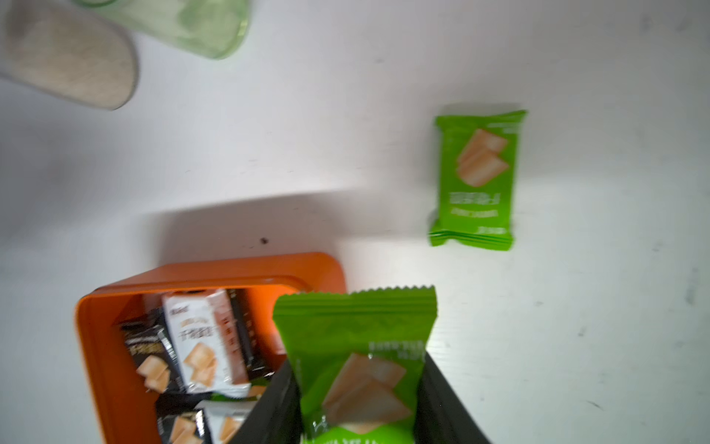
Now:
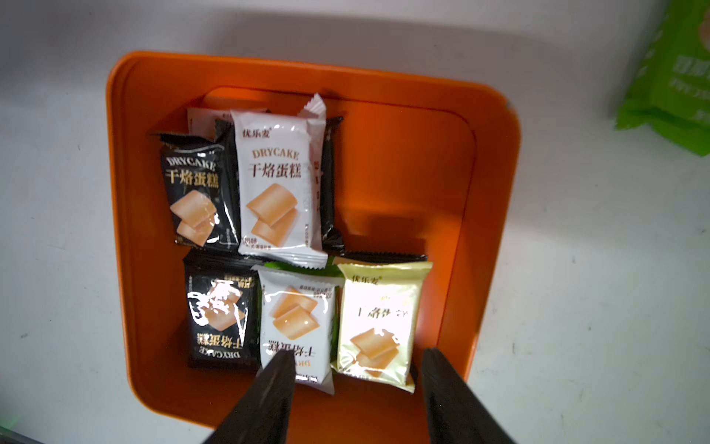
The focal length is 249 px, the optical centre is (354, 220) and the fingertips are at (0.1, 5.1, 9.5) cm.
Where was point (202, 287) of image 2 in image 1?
[168, 425]
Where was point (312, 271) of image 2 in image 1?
[240, 399]
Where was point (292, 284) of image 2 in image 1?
[227, 413]
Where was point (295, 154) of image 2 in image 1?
[206, 320]
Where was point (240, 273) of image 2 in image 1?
[193, 409]
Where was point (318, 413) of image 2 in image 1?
out of view
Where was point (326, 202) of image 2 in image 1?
[244, 342]
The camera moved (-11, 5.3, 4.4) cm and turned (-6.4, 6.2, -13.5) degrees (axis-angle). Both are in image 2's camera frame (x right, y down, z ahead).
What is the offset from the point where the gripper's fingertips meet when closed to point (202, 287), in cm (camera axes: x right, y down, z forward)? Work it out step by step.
Match in image 1: (168, 425)
Lens distortion: small
Without the rotation = (168, 425) rotated by (6.4, -6.2, 13.5) degrees = (97, 348)
Parallax in x = 97 - 202 = -105 px
Pixels from centre = 97 - 354 = -257 px
Depth = (focal length * move right - pixels from centre * move ahead) / parallax = (249 * (-11) - (-257) * 4.4) / (-105) = (-2739 - (-1130.8)) / (-105) = -1608.2 / (-105) = 15.3 cm
Right of the camera ≈ -9.4 cm
Down from the camera ≈ 3.9 cm
From the fingertips = (right, down, depth) - fingertips = (-9.4, 3.9, 15.3) - (0.1, 5.1, 9.5) = (-9.5, -1.2, 5.8) cm
Between the fingers? no
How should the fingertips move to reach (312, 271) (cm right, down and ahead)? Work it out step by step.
Match in image 1: (240, 399)
Lens distortion: small
Without the rotation = (240, 399) rotated by (6.4, -6.2, 13.5) degrees = (178, 336)
Parallax in x = 178 - 312 = -134 px
Pixels from centre = 178 - 354 = -176 px
Depth = (focal length * move right - pixels from centre * move ahead) / parallax = (249 * (-11) - (-176) * 4.4) / (-134) = (-2739 - (-774.4)) / (-134) = -1964.6 / (-134) = 14.7 cm
Right of the camera ≈ -2.5 cm
Down from the camera ≈ 2.8 cm
From the fingertips = (right, down, depth) - fingertips = (-2.5, 2.8, 14.7) - (0.1, 5.1, 9.5) = (-2.6, -2.3, 5.2) cm
Between the fingers? no
